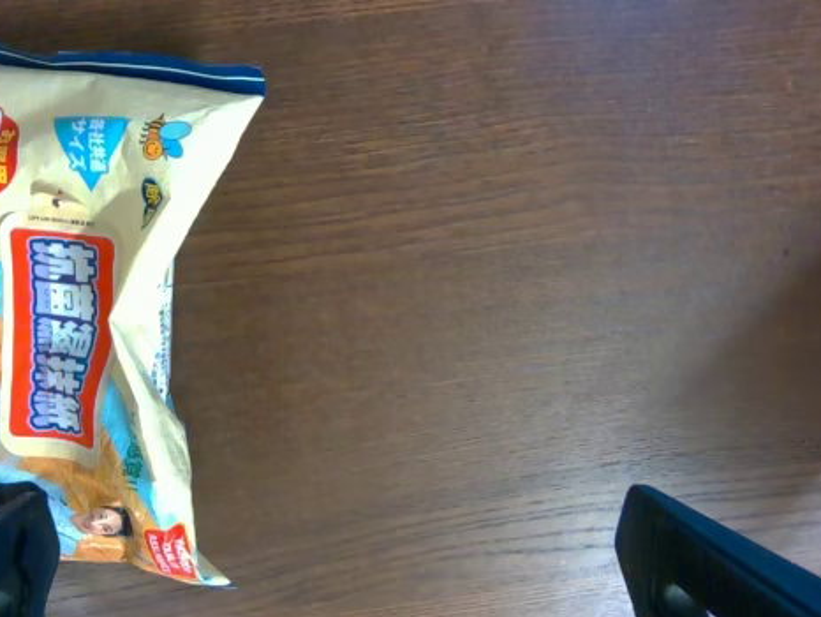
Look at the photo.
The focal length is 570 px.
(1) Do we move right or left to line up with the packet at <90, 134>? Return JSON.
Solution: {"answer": "left"}
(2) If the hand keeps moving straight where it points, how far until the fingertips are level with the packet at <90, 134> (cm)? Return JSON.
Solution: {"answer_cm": 14.4}
